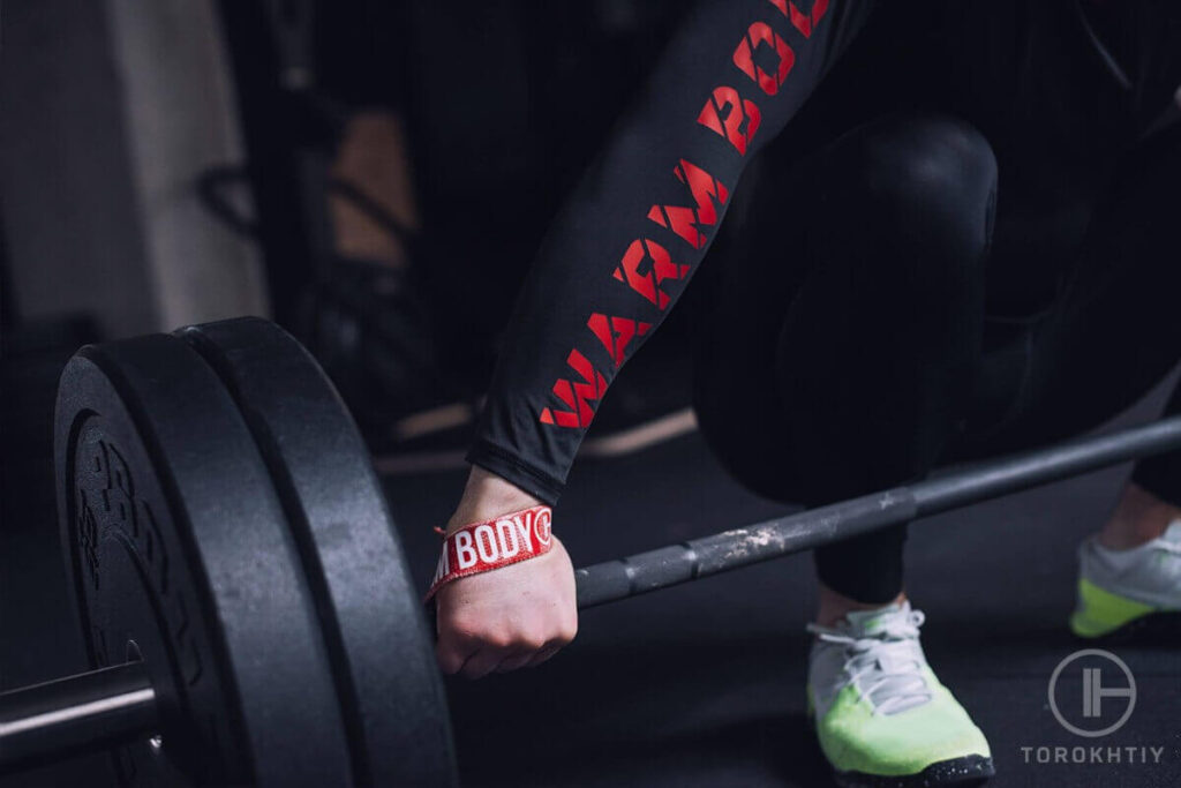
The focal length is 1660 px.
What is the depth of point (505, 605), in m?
0.970
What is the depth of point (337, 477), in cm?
91.3
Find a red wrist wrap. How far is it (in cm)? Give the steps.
Position in the image: (493, 545)
Edges: (423, 600), (550, 518)
Apparent size = √((550 − 423)² + (600 − 518)²) = 151 px
Real size ≈ 9.0 cm
Distance = focal length × real size / apparent size = 1660 × 9.0 / 151 = 98.9 cm
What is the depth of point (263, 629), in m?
0.879
